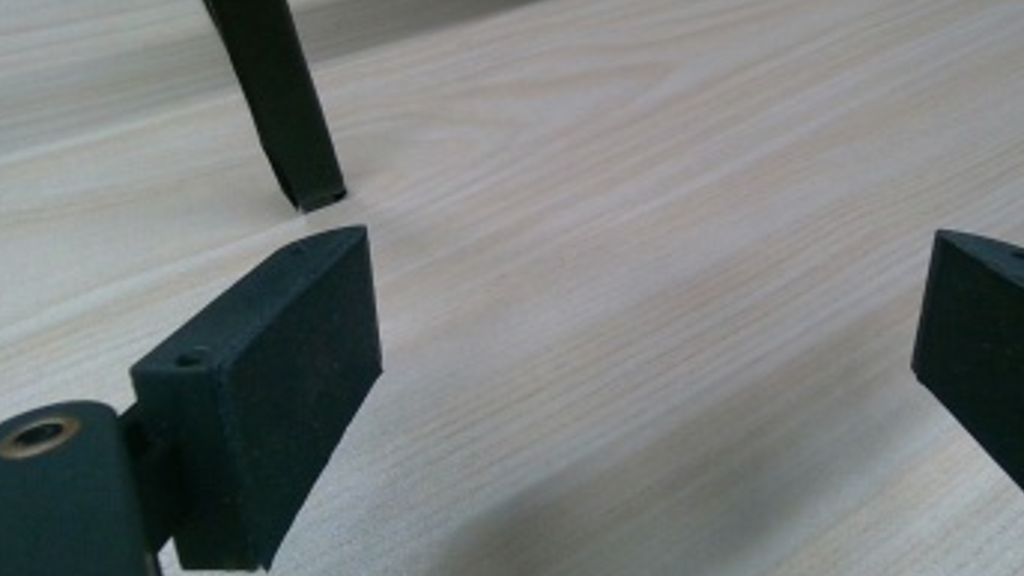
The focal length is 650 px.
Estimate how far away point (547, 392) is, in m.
0.106
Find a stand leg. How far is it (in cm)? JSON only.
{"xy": [264, 49], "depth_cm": 10.9}
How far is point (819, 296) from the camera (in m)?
0.121
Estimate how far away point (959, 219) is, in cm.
13.5
